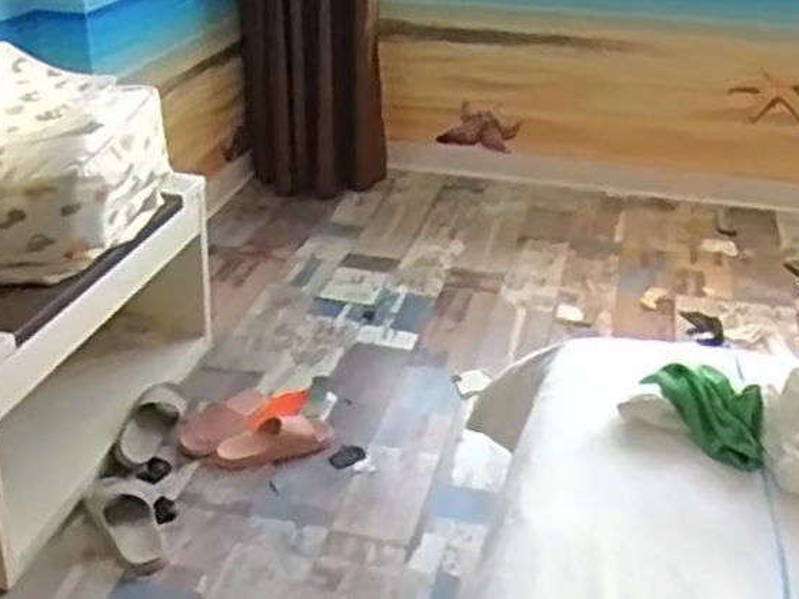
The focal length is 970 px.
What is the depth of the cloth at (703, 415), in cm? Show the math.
Edge pixels: (640, 383), (761, 431)
Real size ~ 18.4 cm
Apparent size = sqrt((761 - 640)**2 + (431 - 383)**2) = 130 px
Depth = focal length * real size / apparent size = 970 * 18.4 / 130 = 137.3 cm
